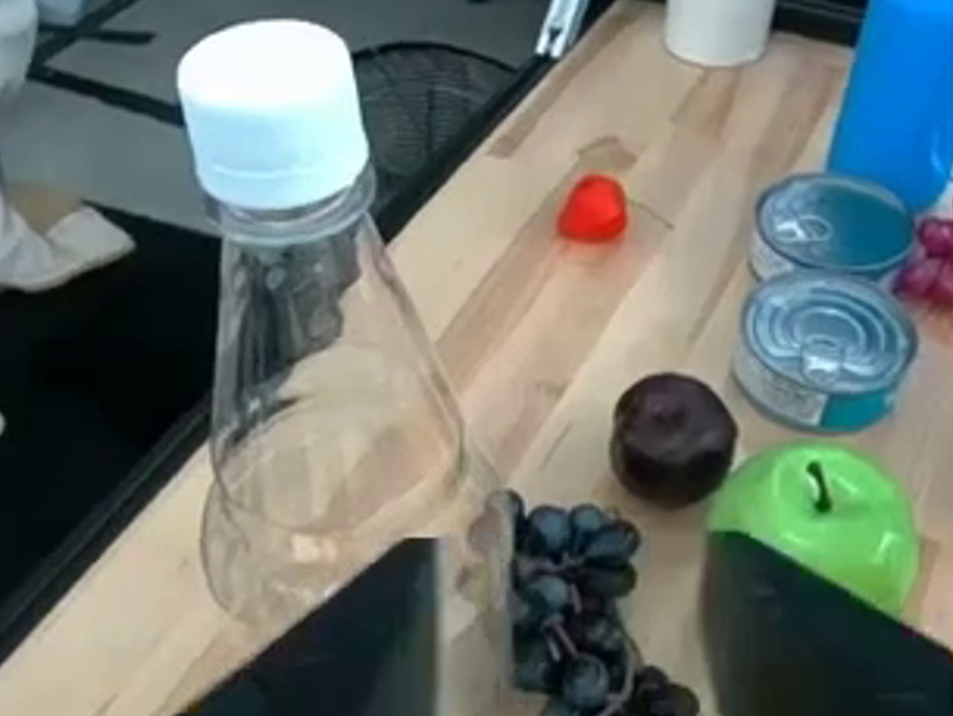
depth from camera for the white cap
Reply in plain English. Answer: Maybe 170 mm.
Quick one: is the white cap under 40 mm wide? Return a boolean. Answer: true
